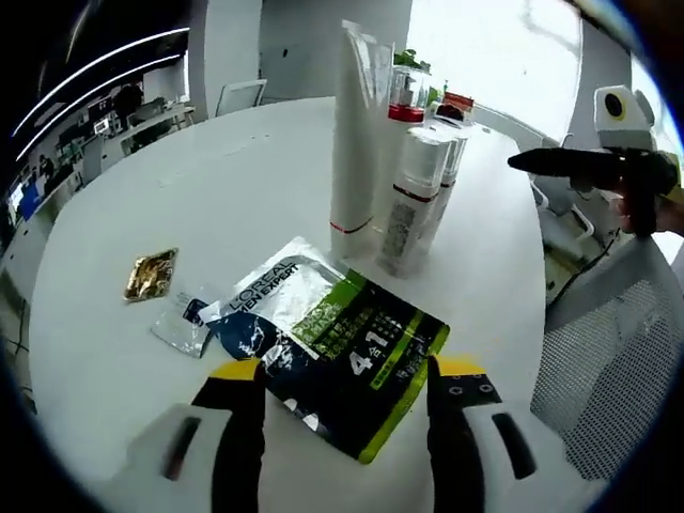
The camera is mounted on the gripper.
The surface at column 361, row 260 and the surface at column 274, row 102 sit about 3713 mm from each other.
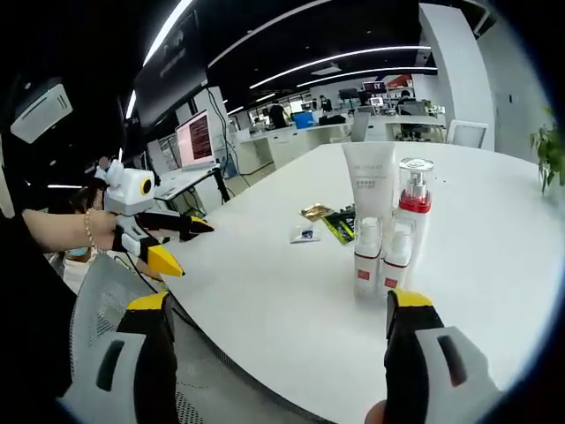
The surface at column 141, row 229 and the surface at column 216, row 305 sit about 175 mm from each other.
